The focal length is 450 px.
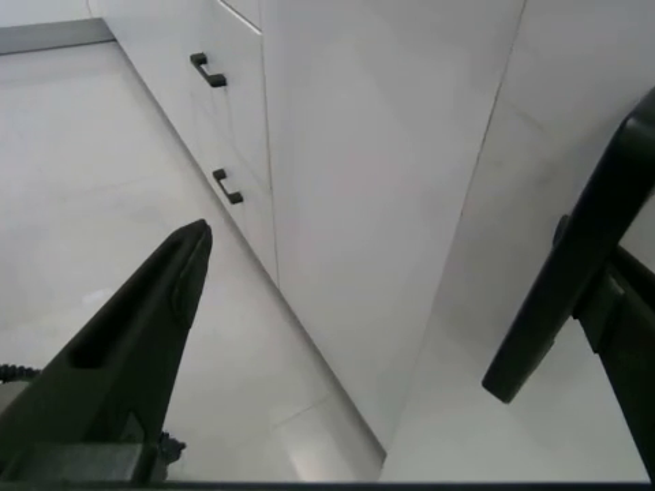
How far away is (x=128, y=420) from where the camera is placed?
7.9 centimetres

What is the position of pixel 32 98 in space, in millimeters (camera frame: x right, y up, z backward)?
(-936, 467, -1459)

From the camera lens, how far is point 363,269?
0.441 m

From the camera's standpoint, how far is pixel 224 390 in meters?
0.769

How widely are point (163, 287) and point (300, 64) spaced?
36.8 cm

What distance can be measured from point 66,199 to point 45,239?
0.135 meters

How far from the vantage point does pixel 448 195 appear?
0.289m

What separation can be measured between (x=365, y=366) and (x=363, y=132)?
0.945ft

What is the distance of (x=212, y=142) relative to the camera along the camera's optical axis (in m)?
0.864

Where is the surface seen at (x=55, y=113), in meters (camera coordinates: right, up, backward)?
(-0.826, 0.401, -1.394)

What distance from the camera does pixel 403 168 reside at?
0.324 metres

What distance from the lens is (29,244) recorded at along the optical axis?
1.020 m

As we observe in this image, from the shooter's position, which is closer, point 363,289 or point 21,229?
point 363,289

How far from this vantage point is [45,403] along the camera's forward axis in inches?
2.75

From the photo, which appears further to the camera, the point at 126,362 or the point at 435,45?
the point at 435,45

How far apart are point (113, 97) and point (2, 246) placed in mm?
635

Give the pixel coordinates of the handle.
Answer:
(601, 231)

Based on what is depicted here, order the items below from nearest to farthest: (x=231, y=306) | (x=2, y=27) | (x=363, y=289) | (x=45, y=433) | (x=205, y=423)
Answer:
1. (x=45, y=433)
2. (x=363, y=289)
3. (x=205, y=423)
4. (x=231, y=306)
5. (x=2, y=27)
